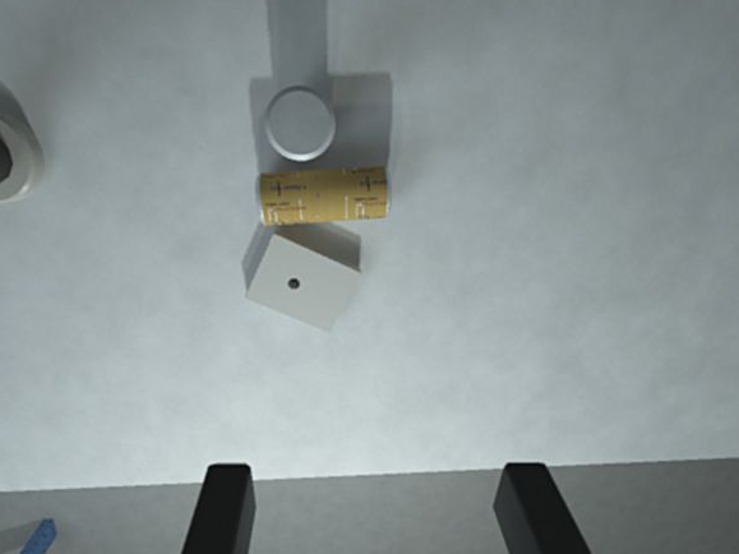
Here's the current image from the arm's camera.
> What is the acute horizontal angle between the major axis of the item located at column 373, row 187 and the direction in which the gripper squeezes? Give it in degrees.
~3°
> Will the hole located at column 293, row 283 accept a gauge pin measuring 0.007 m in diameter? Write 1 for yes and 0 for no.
1
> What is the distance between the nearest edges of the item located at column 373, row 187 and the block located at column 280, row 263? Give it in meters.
~0.011 m
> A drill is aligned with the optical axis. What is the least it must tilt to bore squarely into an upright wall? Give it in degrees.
~70°
